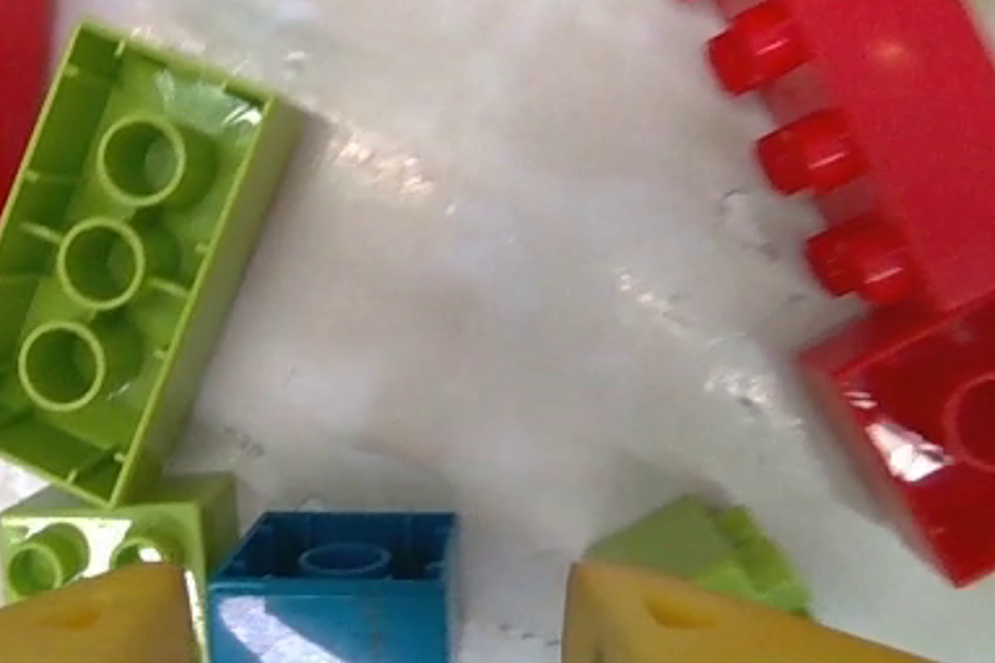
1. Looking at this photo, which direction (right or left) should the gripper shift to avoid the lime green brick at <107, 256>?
right
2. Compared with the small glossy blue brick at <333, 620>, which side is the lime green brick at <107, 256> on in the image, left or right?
left
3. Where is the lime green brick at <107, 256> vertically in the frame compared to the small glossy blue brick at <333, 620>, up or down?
up
